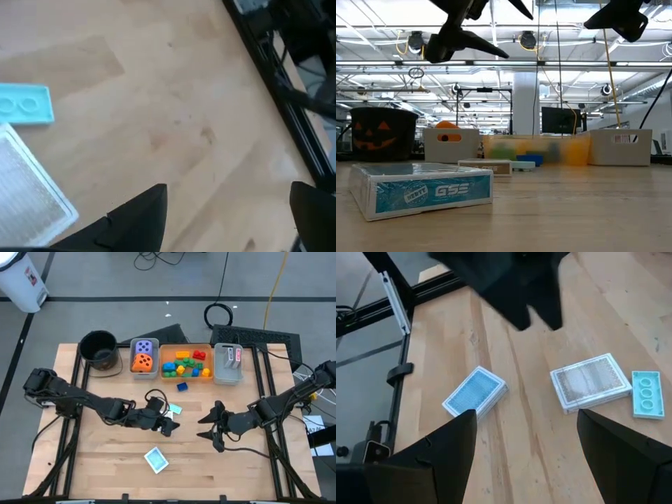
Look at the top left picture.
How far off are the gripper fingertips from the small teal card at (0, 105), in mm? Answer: 196
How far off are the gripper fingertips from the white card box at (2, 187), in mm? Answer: 168
